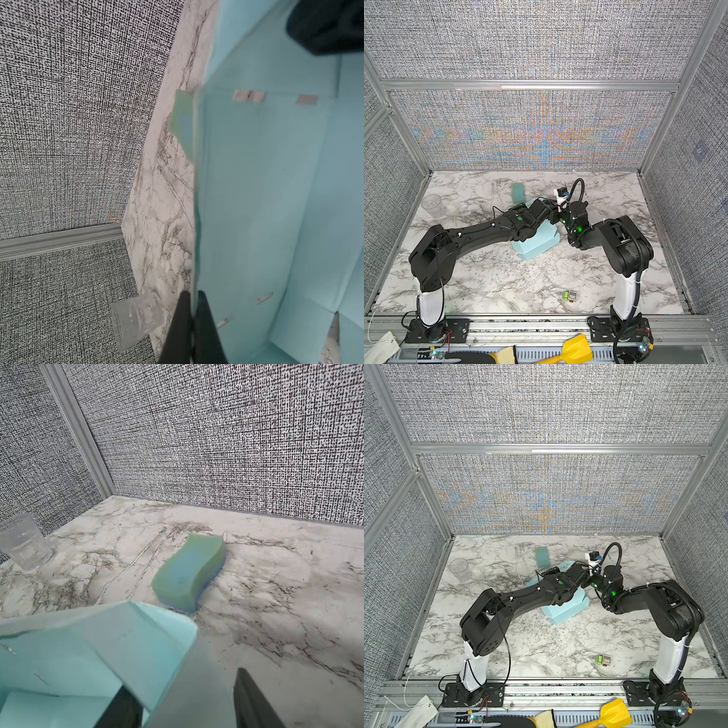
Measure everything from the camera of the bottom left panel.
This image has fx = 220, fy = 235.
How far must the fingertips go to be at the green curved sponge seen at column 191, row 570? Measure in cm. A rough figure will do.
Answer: 19 cm
